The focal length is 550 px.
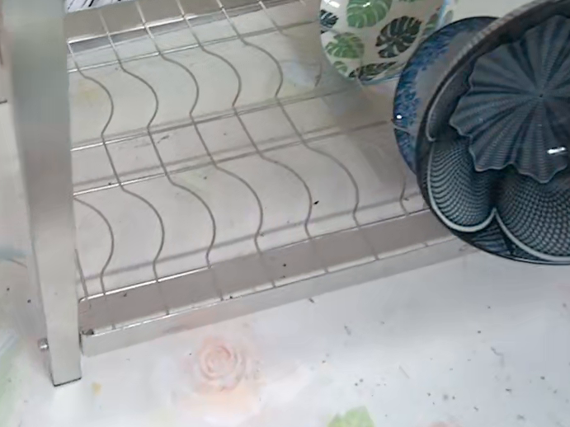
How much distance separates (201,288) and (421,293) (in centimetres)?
16.3

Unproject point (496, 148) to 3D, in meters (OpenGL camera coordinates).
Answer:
(0.088, 0.027, -0.310)

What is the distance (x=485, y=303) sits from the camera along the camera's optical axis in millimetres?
490

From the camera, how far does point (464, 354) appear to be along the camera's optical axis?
461 millimetres

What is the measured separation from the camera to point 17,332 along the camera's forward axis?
1.192 ft

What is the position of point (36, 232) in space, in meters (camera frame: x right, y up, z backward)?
(-0.104, -0.007, -0.220)

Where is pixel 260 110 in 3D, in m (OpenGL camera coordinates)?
(-0.028, 0.089, -0.543)

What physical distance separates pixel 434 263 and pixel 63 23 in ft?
1.289

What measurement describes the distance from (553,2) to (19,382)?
34.1 centimetres

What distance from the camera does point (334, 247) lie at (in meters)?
0.480

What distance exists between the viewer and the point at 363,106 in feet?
1.894

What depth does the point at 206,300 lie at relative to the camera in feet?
1.384

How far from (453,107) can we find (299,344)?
0.645ft

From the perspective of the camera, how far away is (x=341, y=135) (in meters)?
0.549

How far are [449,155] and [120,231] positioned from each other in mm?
241

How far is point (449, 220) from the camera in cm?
29.5

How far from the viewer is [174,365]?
38.7 cm

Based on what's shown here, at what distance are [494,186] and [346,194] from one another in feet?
0.678
